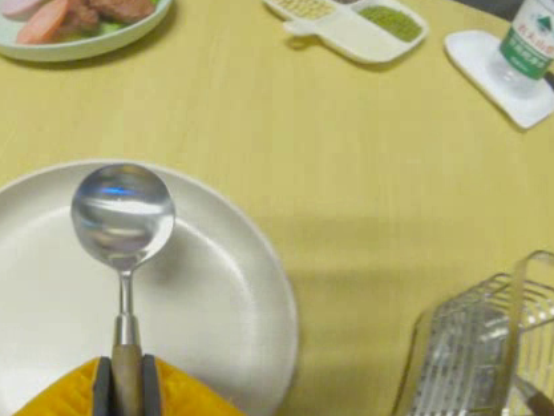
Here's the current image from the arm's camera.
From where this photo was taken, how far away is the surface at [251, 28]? 0.414 m
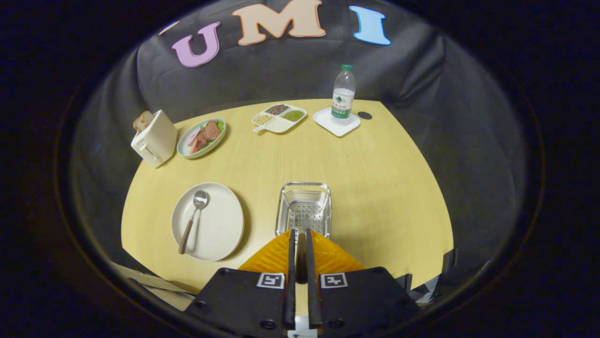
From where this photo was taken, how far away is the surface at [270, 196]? 0.335 m
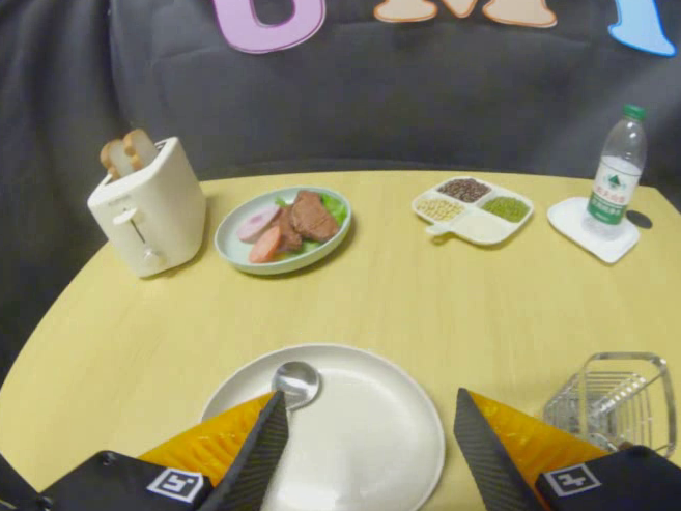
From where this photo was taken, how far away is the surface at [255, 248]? 0.486 m
